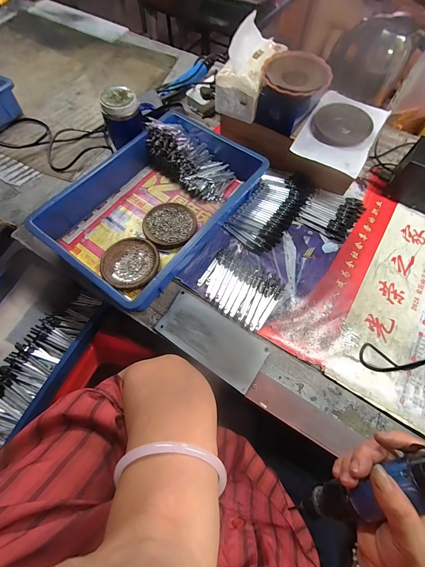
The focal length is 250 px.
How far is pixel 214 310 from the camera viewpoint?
481 millimetres

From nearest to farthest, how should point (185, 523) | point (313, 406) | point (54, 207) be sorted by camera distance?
point (185, 523) < point (313, 406) < point (54, 207)

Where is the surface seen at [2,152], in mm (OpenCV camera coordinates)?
(-534, -332, 630)

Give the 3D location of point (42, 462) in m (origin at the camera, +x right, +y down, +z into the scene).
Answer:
(-0.125, 0.131, 0.182)

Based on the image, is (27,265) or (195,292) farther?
(27,265)

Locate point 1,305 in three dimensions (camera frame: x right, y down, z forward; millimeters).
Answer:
(-527, 56, 618)

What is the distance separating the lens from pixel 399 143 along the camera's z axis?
655mm

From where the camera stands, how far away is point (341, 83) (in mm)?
783

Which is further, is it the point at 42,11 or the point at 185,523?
the point at 42,11

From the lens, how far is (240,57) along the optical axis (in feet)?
1.562

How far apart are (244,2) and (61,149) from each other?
123.2cm

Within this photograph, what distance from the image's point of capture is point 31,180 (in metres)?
0.601

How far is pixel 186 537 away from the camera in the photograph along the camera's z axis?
0.096 m

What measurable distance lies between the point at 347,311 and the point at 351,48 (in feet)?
2.540

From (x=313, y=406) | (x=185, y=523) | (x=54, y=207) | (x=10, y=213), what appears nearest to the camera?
(x=185, y=523)

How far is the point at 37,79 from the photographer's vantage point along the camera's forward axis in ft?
2.470

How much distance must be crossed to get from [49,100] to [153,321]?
752 millimetres

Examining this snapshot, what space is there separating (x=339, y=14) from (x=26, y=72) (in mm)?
1231

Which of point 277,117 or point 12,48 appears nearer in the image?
point 277,117

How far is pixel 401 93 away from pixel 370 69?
120 mm

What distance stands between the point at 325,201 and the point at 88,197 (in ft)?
1.744

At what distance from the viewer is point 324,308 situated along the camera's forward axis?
19.14 inches

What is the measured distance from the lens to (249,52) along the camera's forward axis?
483 millimetres
